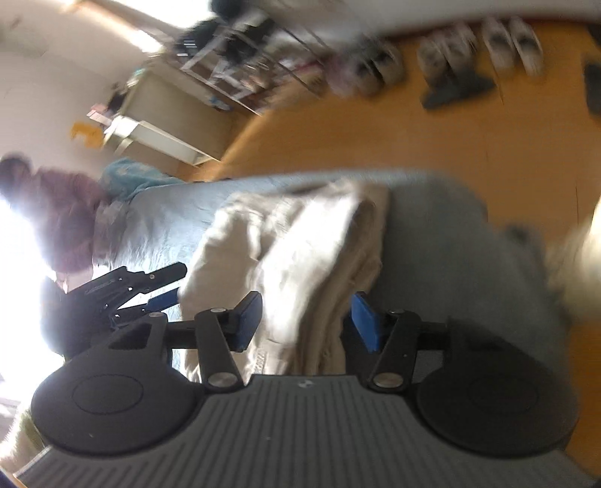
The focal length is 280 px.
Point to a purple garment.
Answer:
[64,210]

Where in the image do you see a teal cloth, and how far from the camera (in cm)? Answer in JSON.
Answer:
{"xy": [132, 176], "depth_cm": 85.3}

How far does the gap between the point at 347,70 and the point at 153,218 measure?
81.3cm

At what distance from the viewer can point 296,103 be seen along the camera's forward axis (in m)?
1.17

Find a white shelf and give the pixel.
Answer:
(158, 139)

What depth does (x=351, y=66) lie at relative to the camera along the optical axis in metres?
0.86

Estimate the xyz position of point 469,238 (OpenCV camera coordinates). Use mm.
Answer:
(105, 2, 159)

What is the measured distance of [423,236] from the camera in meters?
0.18

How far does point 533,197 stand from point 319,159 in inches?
28.06

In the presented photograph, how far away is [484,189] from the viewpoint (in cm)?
59.8

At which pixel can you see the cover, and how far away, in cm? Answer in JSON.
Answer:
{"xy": [451, 233], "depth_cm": 16.7}

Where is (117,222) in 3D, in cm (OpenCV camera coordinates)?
(-63.8, -4.5, 79.0)

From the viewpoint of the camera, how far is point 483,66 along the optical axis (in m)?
0.66

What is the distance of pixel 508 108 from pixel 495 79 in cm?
13.2

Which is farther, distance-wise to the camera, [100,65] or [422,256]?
[100,65]

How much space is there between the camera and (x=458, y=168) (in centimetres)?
65.3

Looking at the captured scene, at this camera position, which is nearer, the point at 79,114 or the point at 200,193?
the point at 200,193

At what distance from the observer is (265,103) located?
1276mm

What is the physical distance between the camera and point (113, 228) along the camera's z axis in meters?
0.78

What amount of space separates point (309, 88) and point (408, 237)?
1.08 meters

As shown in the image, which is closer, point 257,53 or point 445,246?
point 445,246
